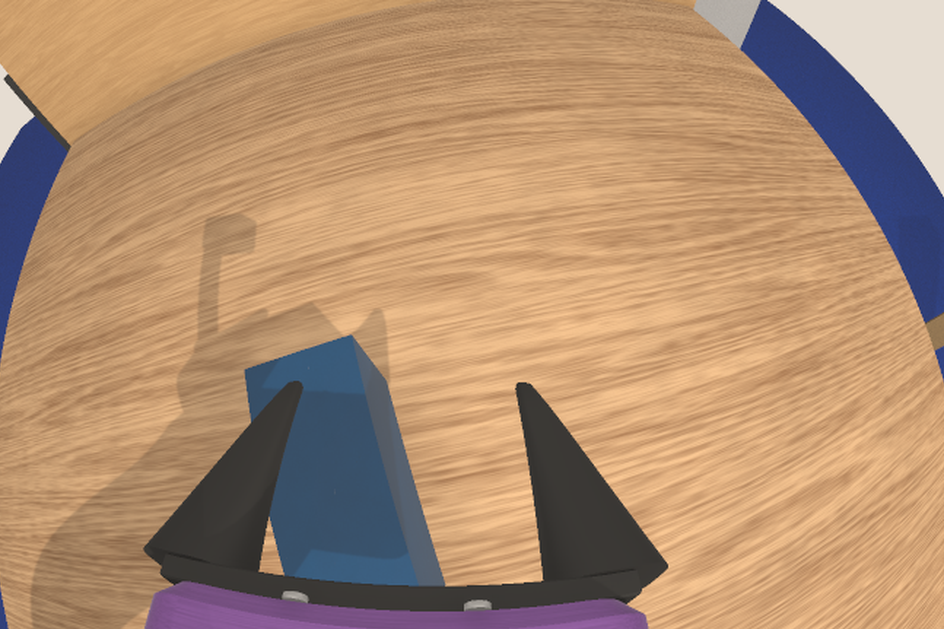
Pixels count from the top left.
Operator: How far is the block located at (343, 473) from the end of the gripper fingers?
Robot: approx. 5.4 cm
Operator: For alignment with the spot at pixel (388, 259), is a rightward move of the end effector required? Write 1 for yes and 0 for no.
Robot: 0
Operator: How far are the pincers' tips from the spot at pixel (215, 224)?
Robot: approx. 28.3 cm
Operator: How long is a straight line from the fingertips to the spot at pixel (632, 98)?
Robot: approx. 38.8 cm
